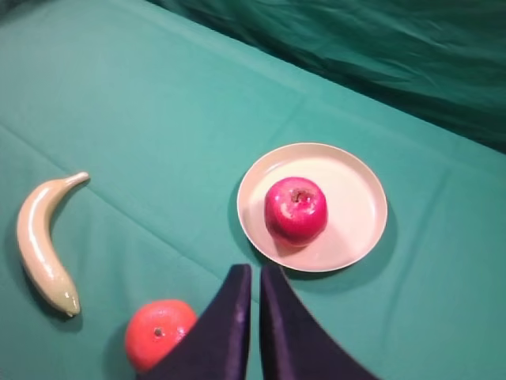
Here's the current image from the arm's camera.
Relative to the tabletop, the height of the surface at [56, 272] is 28 millimetres.
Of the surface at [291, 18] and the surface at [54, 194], the surface at [54, 194] is lower.
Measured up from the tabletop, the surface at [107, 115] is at 0 millimetres.
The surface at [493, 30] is 137 millimetres above the tabletop.
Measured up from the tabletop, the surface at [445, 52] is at 88 millimetres.
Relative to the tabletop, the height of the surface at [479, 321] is 0 millimetres.
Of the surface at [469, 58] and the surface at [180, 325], the surface at [469, 58] is higher.
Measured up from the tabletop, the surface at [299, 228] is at 63 millimetres.
